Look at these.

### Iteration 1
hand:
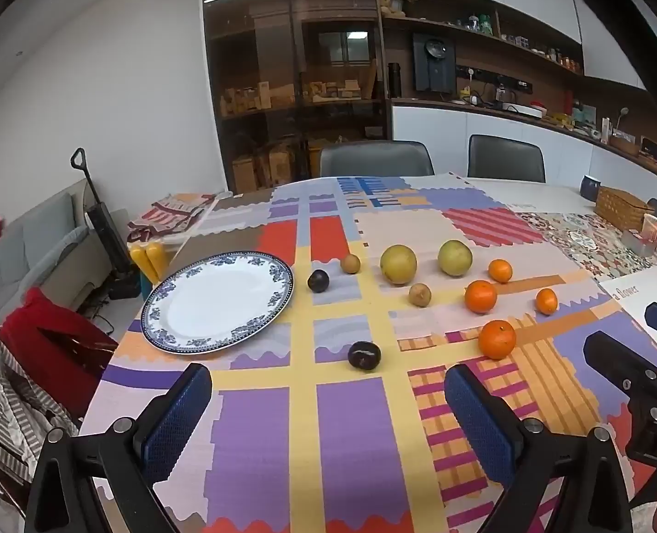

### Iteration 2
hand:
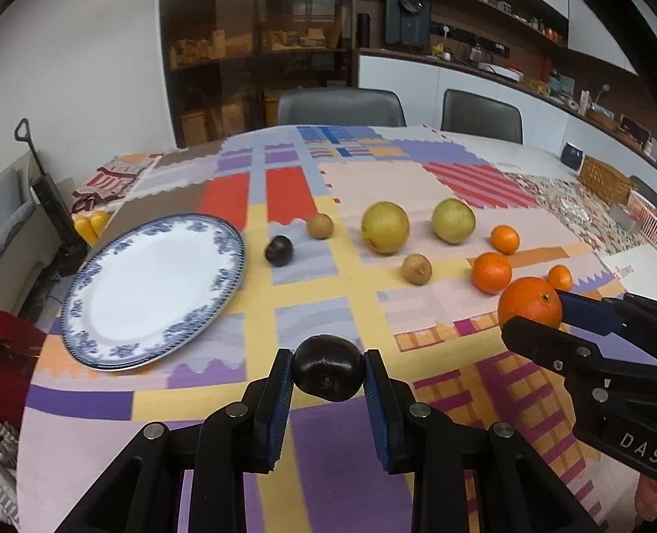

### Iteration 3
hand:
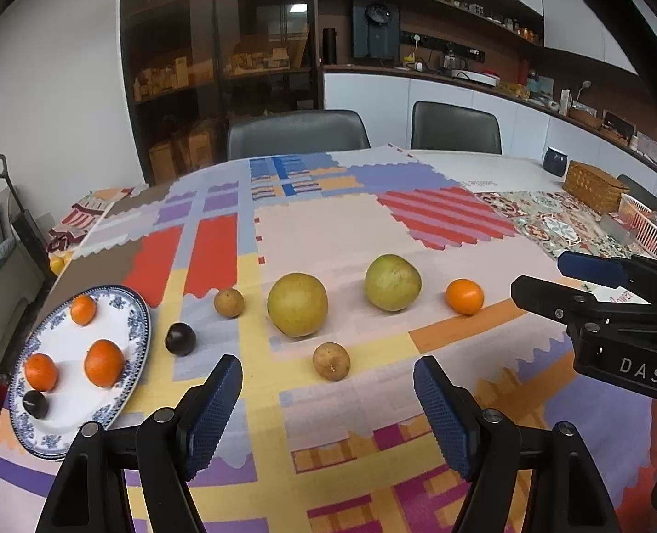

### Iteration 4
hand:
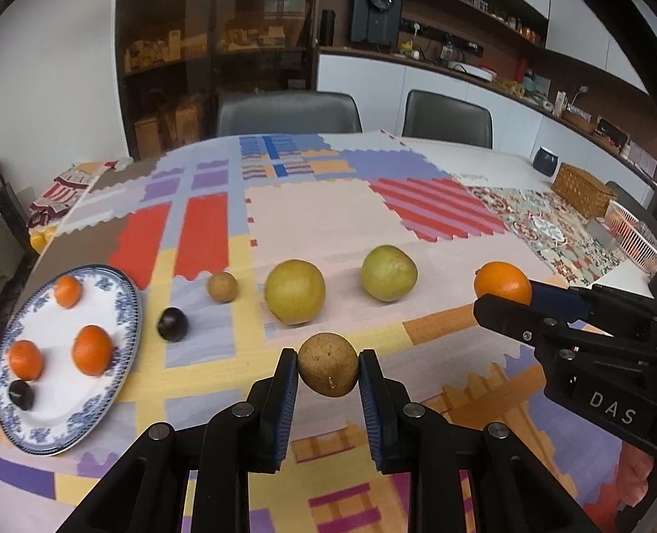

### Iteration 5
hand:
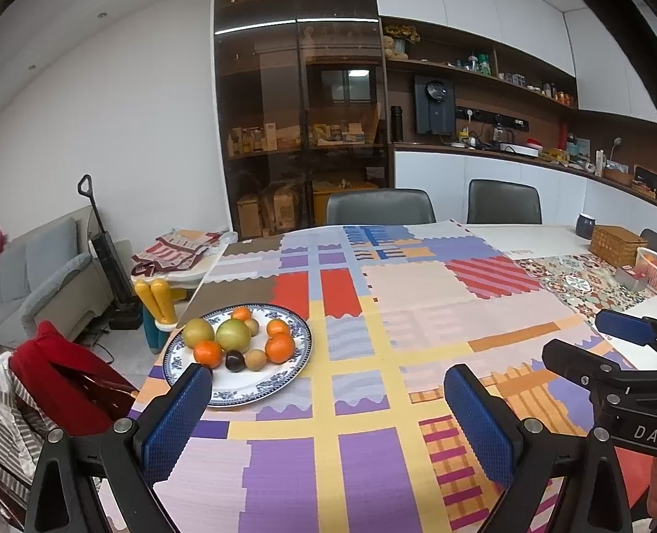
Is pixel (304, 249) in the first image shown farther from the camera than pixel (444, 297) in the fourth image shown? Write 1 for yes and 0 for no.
1
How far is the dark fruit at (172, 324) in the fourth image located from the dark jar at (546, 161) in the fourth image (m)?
Approx. 1.085m
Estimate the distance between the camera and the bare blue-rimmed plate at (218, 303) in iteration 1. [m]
Approx. 0.353m
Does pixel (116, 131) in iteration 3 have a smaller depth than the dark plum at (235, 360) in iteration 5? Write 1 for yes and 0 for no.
0
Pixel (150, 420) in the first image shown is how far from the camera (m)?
Approx. 0.061m
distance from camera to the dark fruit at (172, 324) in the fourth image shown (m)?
Approx. 0.193m
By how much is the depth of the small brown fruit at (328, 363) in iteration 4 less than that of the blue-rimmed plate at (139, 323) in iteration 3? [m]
0.116m
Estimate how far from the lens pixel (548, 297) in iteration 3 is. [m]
Approx. 0.109m
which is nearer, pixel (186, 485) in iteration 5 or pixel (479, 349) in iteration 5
Pixel (186, 485) in iteration 5
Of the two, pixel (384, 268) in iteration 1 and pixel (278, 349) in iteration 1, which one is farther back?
Pixel (384, 268) in iteration 1
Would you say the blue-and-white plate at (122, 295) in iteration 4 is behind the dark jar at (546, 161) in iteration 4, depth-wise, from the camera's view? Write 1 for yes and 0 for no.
0
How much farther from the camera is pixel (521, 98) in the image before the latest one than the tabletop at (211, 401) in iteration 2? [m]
1.051m
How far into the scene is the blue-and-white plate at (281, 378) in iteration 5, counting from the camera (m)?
Approx. 0.312m
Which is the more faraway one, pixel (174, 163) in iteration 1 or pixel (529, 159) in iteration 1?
Pixel (174, 163) in iteration 1
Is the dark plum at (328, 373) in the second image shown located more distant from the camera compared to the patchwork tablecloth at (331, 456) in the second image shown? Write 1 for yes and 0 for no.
0
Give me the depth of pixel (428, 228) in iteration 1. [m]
Approx. 0.498m
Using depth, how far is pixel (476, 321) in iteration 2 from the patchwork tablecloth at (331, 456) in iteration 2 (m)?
Approx. 0.162m
